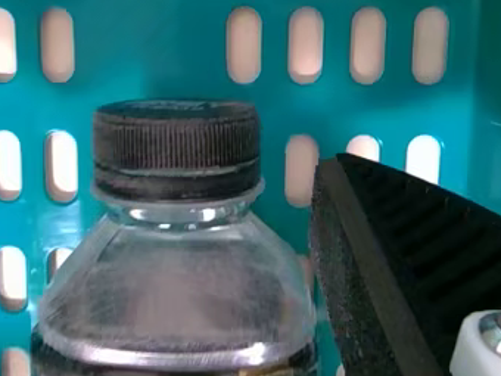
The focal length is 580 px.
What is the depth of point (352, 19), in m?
0.167
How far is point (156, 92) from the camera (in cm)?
17.5
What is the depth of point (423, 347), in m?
0.072
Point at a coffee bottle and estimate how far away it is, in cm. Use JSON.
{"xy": [177, 292], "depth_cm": 11.9}
